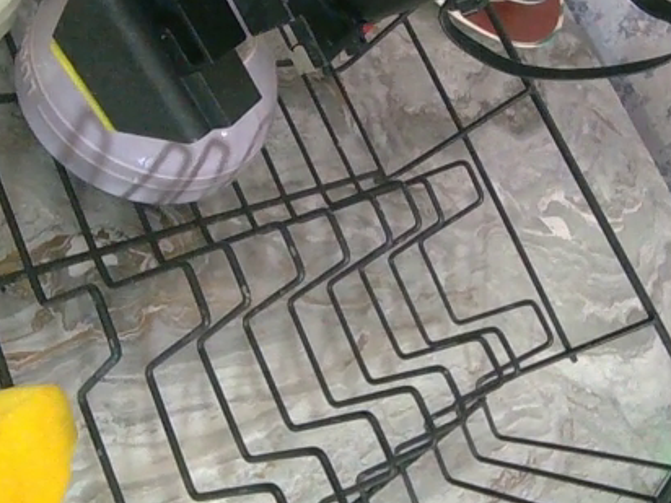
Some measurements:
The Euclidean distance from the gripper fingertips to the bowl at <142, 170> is 0.200 meters.
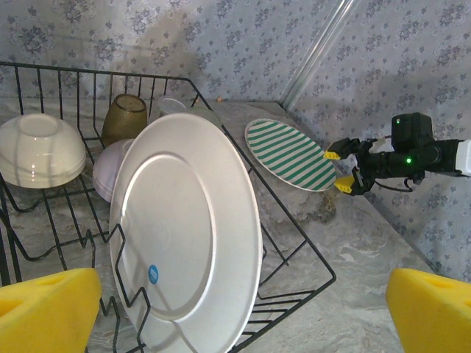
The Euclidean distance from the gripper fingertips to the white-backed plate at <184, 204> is 0.190 meters.
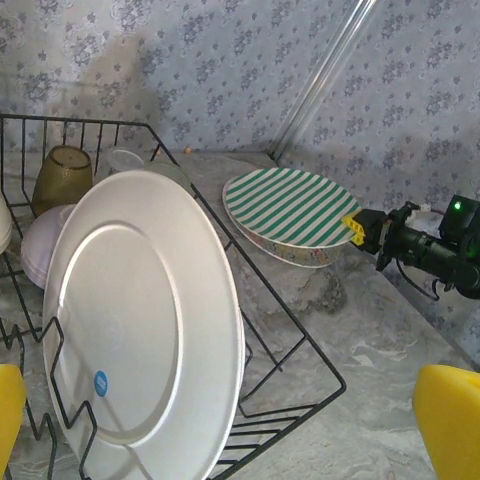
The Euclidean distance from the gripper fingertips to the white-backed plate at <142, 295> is 0.196 meters.
